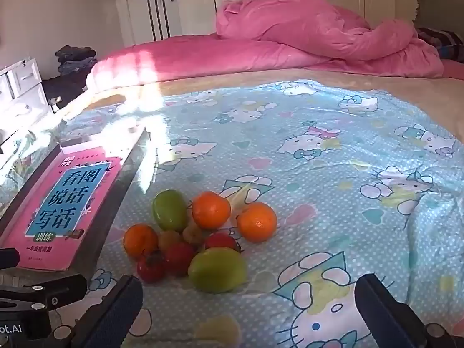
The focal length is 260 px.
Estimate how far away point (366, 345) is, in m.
0.171
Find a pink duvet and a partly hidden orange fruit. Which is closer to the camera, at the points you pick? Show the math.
Pink duvet: at (291, 29), depth: about 67.7 cm
Partly hidden orange fruit: at (256, 222), depth: about 24.6 cm
Comparison: 24.6 < 67.7
Closer to the camera: partly hidden orange fruit
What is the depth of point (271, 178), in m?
0.328
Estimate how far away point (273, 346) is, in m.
0.179
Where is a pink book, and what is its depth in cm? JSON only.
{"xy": [48, 229], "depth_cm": 27.7}
